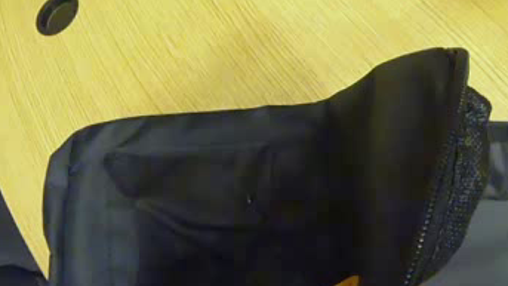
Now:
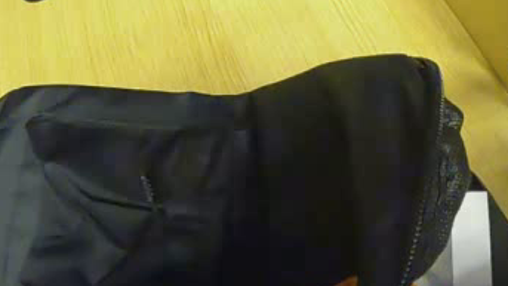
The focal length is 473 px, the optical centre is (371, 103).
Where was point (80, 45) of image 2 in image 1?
[117, 62]
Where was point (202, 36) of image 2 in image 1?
[241, 20]
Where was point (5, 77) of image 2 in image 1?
[51, 116]
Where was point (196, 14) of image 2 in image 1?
[227, 0]
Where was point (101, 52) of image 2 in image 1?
[144, 61]
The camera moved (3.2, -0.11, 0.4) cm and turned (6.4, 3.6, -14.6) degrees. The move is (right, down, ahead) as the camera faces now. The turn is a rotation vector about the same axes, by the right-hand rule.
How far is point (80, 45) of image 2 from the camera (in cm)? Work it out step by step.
In image 1: (117, 62)
Lens distortion: too large to triangulate
Estimated depth ≈ 41.3 cm
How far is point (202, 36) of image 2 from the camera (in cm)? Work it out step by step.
In image 1: (241, 20)
Lens distortion: too large to triangulate
Estimated depth ≈ 43.1 cm
